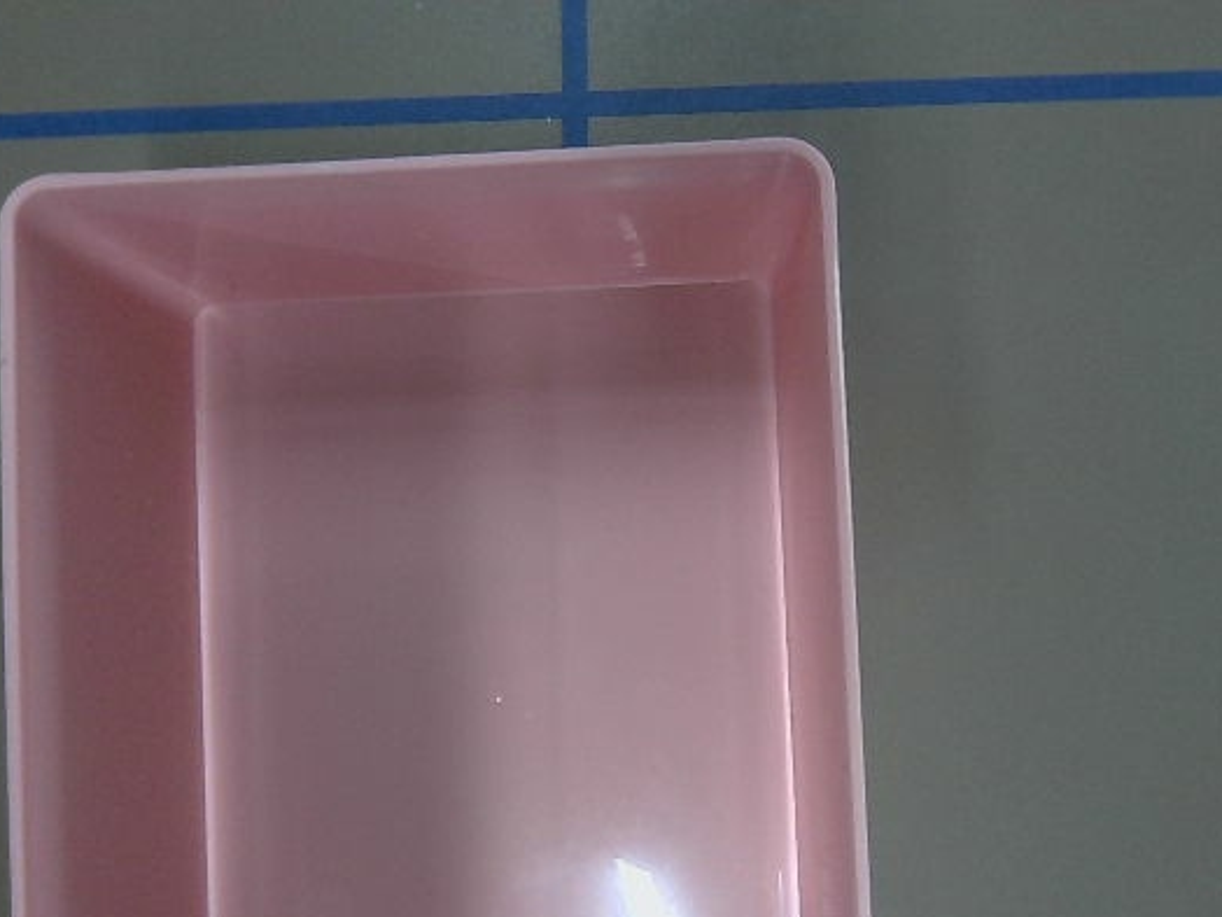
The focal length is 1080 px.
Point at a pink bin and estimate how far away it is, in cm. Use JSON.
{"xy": [432, 596], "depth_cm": 41.0}
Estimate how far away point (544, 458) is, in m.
0.411
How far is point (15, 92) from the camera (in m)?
0.423
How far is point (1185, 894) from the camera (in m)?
0.404
